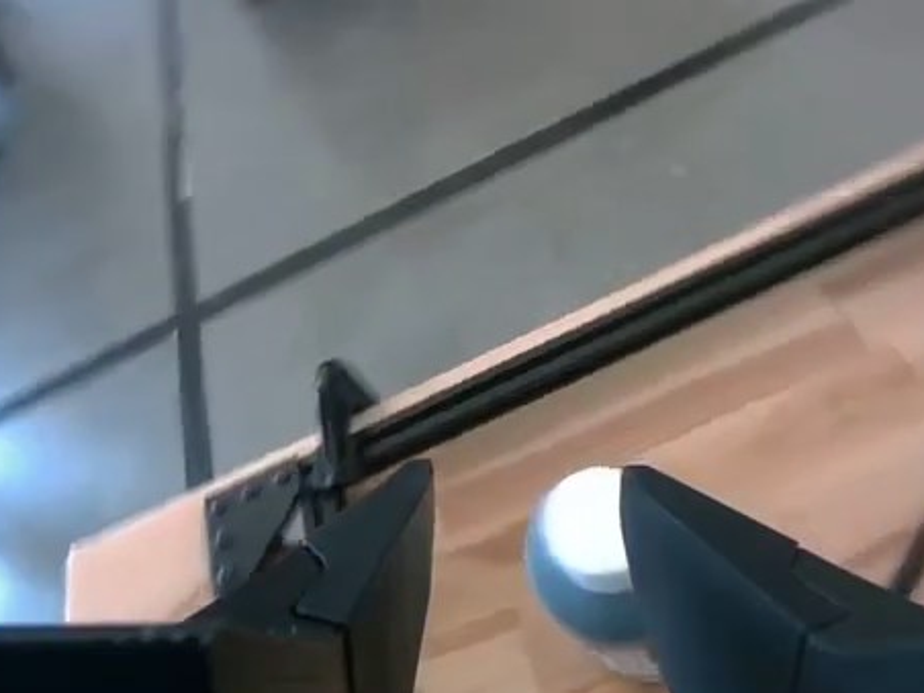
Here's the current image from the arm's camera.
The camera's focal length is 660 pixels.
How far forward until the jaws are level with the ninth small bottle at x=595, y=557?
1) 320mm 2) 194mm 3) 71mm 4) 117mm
3
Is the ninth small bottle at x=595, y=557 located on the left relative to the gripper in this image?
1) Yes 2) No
2
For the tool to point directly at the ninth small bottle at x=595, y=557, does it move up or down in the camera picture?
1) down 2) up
1
